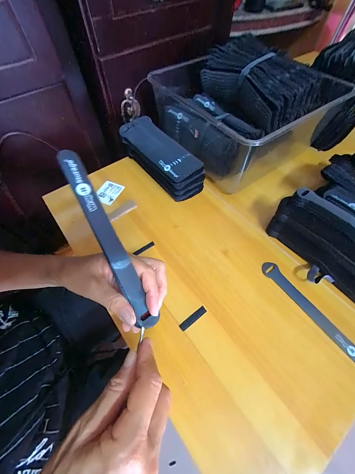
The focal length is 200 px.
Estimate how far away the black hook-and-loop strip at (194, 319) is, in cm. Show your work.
Opposite edges: (180, 329), (205, 308)
True size ≈ 4.9 cm
Size in pixels = √((205 - 180)² + (329 - 308)²) = 33 px
Depth = focal length × true size / size in pixels = 200 × 4.9 / 33 = 29.7 cm
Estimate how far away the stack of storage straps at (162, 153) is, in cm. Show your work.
Opposite edges: (127, 122), (199, 192)
True size ≈ 22.4 cm
Size in pixels = √((199 - 127)² + (192 - 122)²) = 100 px
Depth = focal length × true size / size in pixels = 200 × 22.4 / 100 = 44.8 cm
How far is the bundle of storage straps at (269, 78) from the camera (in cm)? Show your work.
Opposite edges: (211, 50), (318, 107)
True size ≈ 25.3 cm
Size in pixels = √((318 - 211)² + (107 - 50)²) = 121 px
Depth = focal length × true size / size in pixels = 200 × 25.3 / 121 = 41.8 cm
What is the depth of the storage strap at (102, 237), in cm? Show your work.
Opposite edges: (62, 150), (150, 328)
True size ≈ 20.6 cm
Size in pixels = √((150 - 62)² + (328 - 150)²) = 199 px
Depth = focal length × true size / size in pixels = 200 × 20.6 / 199 = 20.7 cm
